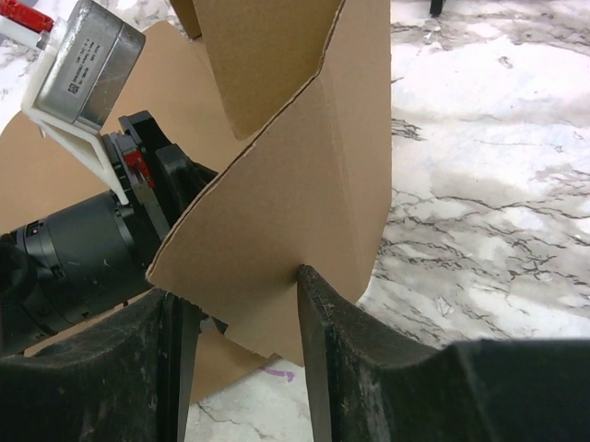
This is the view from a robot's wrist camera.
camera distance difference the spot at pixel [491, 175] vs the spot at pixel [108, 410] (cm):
20.0
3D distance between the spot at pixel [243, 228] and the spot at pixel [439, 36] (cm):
27.8
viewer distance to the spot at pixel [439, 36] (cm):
31.7
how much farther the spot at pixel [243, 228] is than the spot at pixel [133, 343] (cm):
4.1
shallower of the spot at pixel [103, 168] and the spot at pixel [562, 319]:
spot at pixel [103, 168]
